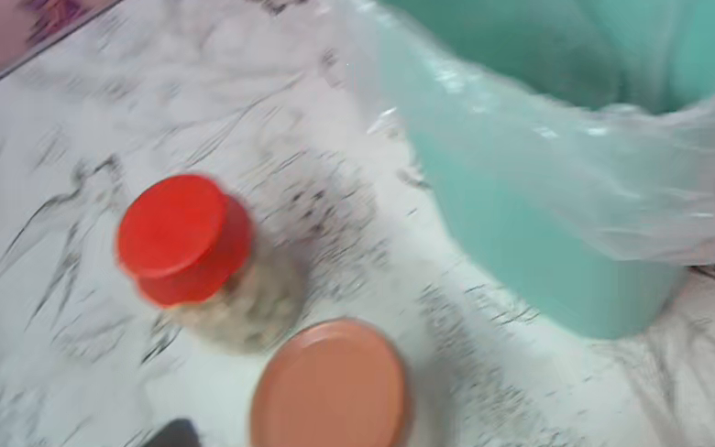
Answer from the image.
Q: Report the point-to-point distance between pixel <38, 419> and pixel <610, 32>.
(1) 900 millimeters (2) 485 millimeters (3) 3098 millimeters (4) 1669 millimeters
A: 2
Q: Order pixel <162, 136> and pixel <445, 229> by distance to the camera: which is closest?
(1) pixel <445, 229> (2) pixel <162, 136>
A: 1
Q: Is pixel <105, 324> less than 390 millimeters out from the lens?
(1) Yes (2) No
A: 2
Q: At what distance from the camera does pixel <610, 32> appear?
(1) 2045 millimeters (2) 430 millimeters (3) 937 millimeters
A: 2
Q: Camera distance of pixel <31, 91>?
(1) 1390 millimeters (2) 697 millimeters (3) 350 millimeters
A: 2
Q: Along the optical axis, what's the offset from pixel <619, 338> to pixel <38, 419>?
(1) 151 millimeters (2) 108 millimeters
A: 2
